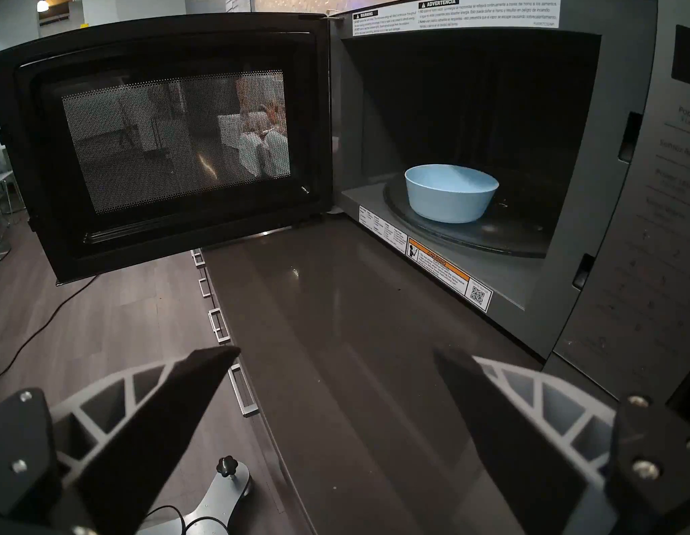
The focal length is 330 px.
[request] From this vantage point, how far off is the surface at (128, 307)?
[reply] ~165.8 cm.
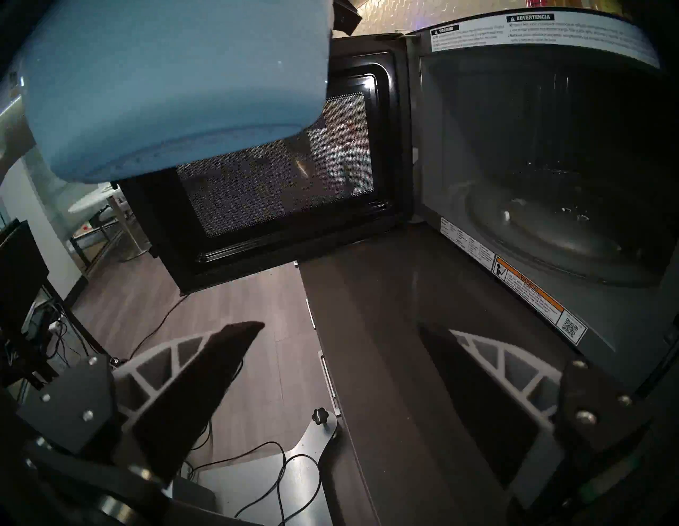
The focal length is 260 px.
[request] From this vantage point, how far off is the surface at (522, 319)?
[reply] ~27.0 cm.
